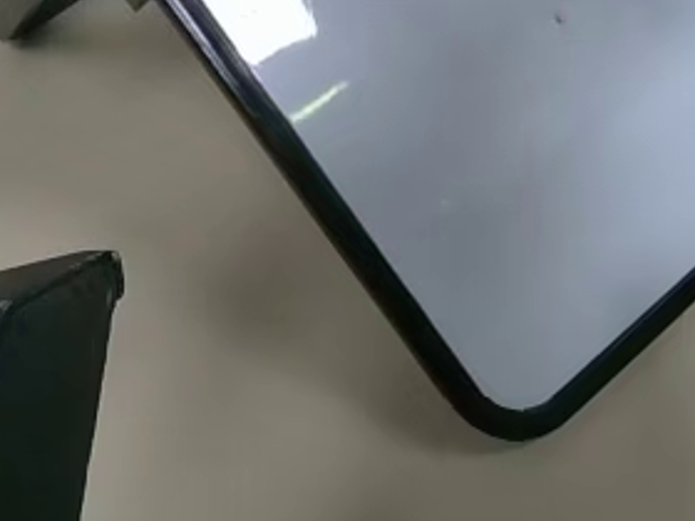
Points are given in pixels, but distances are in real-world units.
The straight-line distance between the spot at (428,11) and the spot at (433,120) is 1.8 cm.
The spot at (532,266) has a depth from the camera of 16.0 cm.
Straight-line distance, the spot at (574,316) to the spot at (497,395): 1.9 cm.
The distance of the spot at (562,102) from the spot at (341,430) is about 6.7 cm.
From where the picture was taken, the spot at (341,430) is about 17.0 cm away.
